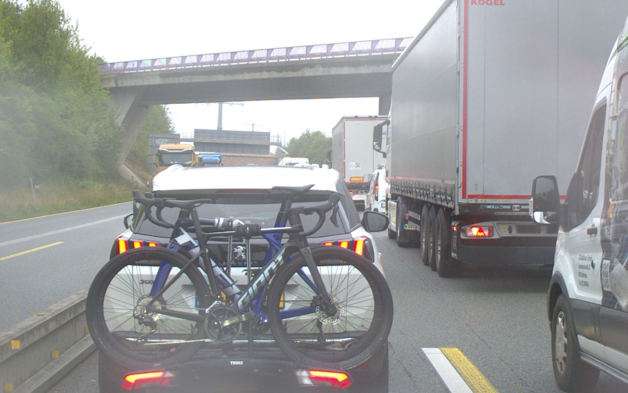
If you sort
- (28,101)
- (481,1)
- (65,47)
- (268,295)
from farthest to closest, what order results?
(65,47) → (28,101) → (481,1) → (268,295)

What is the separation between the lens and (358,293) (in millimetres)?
7564

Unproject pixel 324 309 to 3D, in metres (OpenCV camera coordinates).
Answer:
(0.06, 0.60, 7.07)

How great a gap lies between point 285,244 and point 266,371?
2.20 ft

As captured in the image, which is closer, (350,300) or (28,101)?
(350,300)

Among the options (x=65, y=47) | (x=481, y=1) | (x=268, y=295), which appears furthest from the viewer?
(x=65, y=47)

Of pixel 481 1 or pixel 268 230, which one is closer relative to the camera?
pixel 268 230

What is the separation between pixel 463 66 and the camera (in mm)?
16725

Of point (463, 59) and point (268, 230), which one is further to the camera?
point (463, 59)

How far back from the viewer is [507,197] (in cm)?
1665

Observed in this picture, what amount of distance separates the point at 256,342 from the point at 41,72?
217ft

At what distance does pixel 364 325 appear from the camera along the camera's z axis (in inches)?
287

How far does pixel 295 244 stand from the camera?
701cm

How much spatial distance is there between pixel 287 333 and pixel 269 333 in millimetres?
103

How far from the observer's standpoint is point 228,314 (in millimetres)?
7182

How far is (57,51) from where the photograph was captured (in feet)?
231

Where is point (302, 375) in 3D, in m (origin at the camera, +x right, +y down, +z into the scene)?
(-0.06, 0.94, 6.93)

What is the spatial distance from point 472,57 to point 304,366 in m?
9.96

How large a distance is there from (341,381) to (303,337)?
1.63 feet

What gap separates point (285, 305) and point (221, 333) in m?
0.38

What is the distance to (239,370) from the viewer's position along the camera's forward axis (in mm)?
6973

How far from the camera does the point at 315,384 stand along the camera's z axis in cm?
698

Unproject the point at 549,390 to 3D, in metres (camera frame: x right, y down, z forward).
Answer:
(1.68, 1.37, 9.42)
